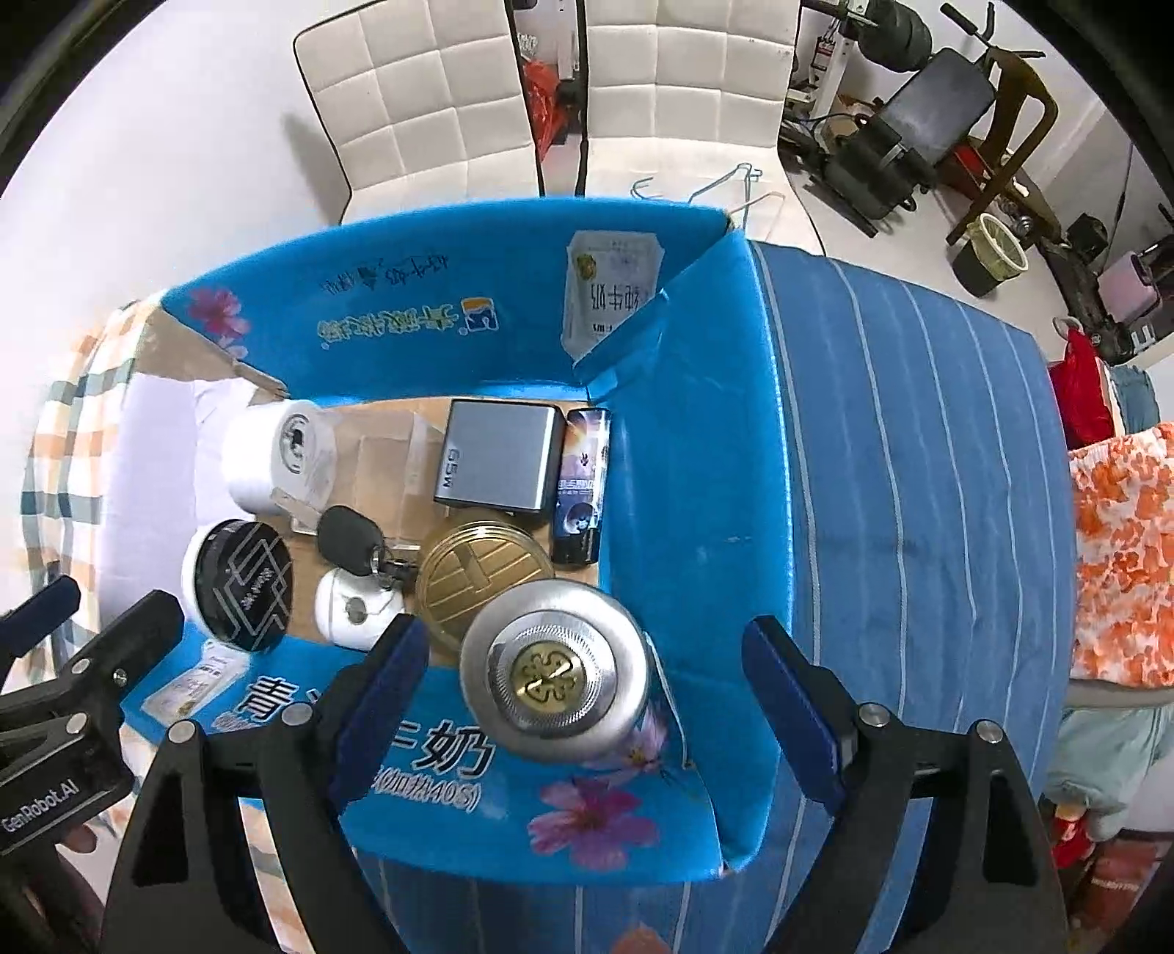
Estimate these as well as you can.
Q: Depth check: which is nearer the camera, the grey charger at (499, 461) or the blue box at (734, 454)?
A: blue box
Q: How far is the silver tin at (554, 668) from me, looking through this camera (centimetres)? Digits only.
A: 13.8
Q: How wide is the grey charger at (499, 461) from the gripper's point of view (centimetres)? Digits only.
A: 5.9
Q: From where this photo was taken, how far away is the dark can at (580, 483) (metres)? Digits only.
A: 0.217
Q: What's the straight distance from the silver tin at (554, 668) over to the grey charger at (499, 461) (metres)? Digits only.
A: 0.104
